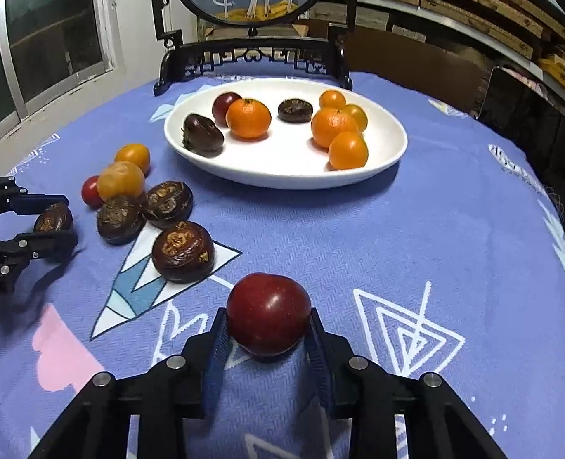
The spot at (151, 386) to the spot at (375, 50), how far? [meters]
approximately 1.28 meters

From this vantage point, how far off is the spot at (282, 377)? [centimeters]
approximately 11 centimeters

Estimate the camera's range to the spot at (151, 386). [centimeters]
approximately 5 centimeters

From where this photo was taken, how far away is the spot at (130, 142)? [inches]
approximately 11 inches

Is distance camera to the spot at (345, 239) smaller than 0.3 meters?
yes

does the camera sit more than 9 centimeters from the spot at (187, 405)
no

